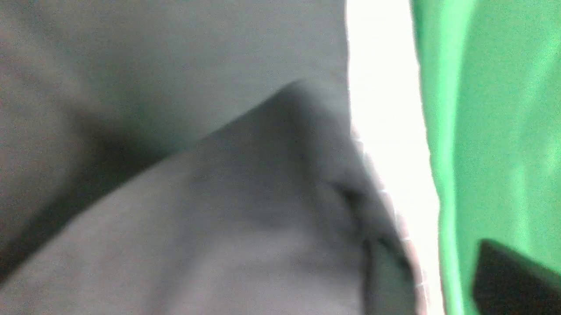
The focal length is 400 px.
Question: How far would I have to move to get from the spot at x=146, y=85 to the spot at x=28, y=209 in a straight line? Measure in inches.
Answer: 3.5 in.

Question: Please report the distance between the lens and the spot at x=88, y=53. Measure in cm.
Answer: 21.1 cm.

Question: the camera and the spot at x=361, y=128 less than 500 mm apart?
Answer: Yes.

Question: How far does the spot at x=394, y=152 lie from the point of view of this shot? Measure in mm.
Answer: 396 mm.

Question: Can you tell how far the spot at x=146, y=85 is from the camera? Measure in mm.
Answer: 230 mm.

